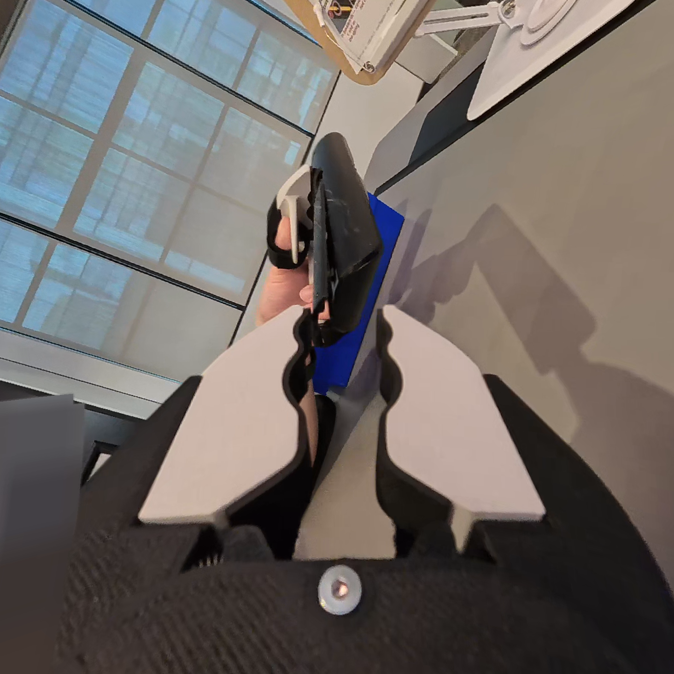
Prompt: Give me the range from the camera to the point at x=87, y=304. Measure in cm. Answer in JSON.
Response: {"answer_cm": 273}

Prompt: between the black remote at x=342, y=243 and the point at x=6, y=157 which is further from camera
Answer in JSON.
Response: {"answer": "point at x=6, y=157"}

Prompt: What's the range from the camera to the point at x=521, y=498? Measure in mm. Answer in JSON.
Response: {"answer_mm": 65}

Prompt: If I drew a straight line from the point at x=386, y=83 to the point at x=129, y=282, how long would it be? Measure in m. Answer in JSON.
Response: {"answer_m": 2.67}

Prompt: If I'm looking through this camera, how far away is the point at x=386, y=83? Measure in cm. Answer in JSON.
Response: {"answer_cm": 314}

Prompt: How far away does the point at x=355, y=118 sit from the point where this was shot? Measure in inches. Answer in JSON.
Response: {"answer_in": 122}

